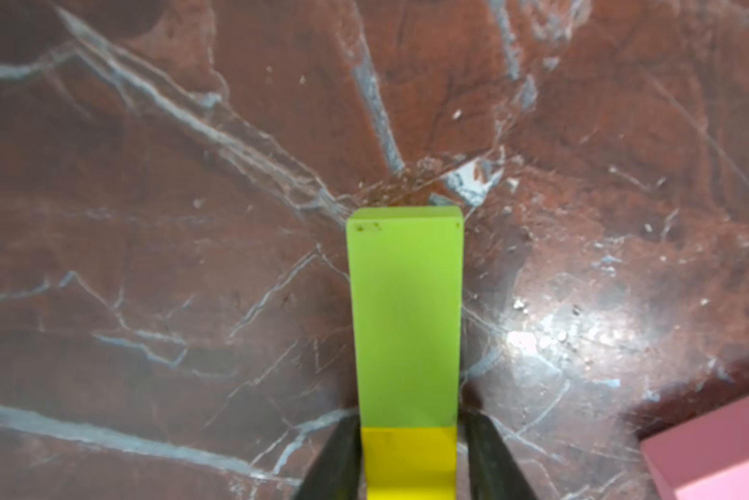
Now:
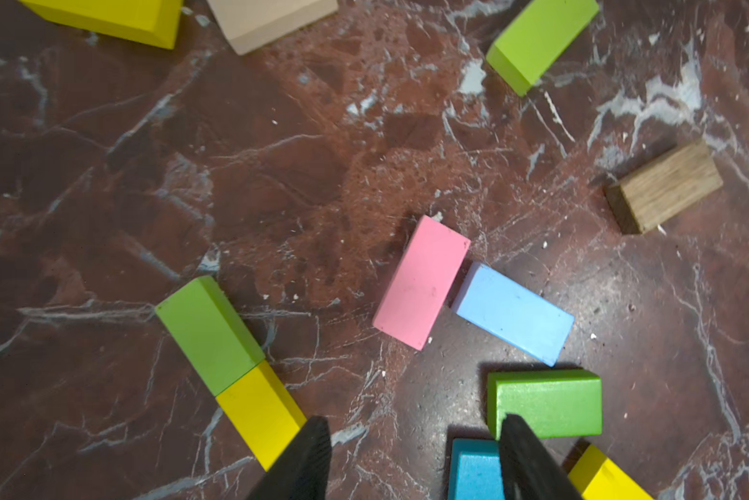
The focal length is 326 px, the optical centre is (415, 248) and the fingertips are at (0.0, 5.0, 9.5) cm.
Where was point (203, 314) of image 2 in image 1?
[429, 294]
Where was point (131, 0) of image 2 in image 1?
out of view
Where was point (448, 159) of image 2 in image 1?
out of view
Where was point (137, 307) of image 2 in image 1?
[295, 171]
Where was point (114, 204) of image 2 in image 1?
out of view
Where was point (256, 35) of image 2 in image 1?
out of view
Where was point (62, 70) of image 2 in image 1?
out of view
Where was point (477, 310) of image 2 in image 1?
out of view
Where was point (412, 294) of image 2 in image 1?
out of view
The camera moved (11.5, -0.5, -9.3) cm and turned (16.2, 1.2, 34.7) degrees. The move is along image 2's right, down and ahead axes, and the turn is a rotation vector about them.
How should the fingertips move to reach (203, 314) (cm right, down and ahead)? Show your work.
Match in image 1: (429, 294)
Lens distortion: small
With the camera's turn undone = (429, 294) rotated by (-16.2, -1.2, -34.7) degrees = (477, 373)
Disparity in x = 477 − 203 = 274 px
Pixels from centre = 477 − 415 = 62 px
Depth = (focal length × move right − pixels from centre × move ahead) / disparity = (326 × 11.5 − 62 × (-9.3)) / 274 = (3749 − (-576.6)) / 274 = 4325.6 / 274 = 15.8 cm
Right of the camera ≈ -10.3 cm
Down from the camera ≈ 3.0 cm
Offset = (right, down, depth) − fingertips = (-10.3, 3.0, 15.8) − (0.0, 5.0, 9.5) = (-10.3, -2.0, 6.3) cm
Is that point where the fingertips would close? no
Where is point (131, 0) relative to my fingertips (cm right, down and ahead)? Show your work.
Match in image 1: out of view, so can't triangulate
Estimated depth ≈ 15.5 cm
Right of the camera ≈ -13.5 cm
Down from the camera ≈ -11.1 cm
Offset = (right, down, depth) − fingertips = (-13.5, -11.1, 15.5) − (0.0, 5.0, 9.5) = (-13.5, -16.1, 6.0) cm
Is that point where the fingertips would close? no
